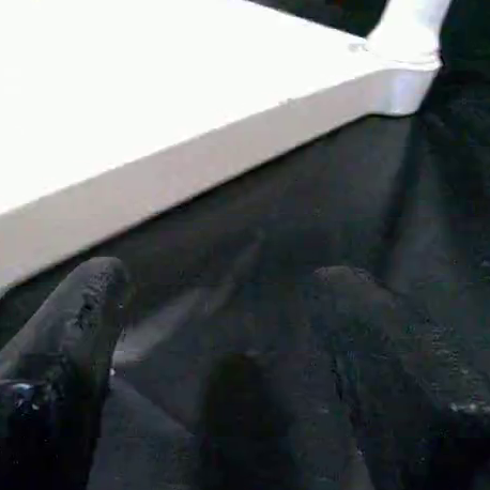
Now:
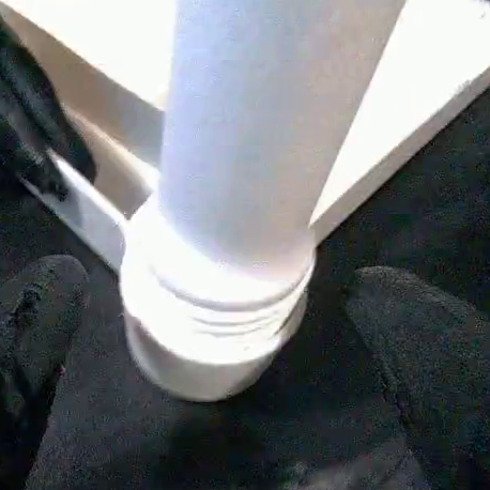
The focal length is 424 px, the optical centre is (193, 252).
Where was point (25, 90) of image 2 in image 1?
out of view
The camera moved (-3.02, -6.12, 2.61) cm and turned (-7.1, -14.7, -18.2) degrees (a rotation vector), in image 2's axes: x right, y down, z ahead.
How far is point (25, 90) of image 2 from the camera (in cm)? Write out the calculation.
Same point in image 1: out of view, so can't triangulate
Depth ≈ 18.3 cm
